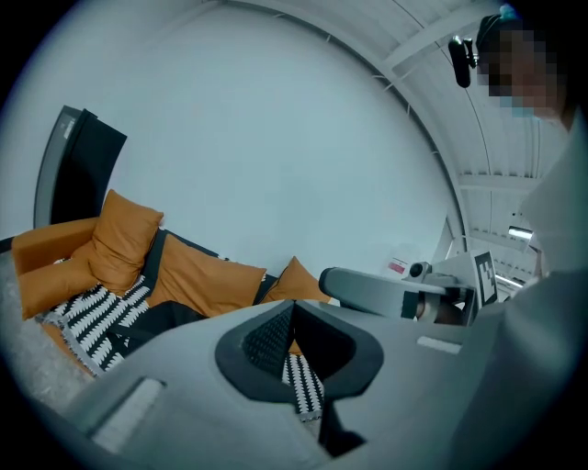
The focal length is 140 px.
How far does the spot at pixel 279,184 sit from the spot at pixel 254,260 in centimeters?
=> 48.3 cm
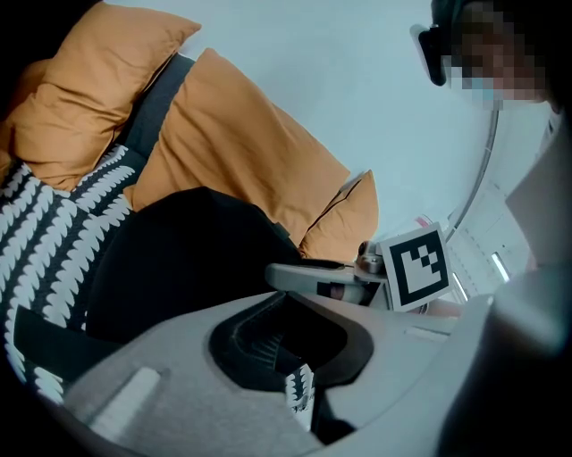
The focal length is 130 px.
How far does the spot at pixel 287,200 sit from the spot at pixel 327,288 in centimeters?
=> 23.8 cm
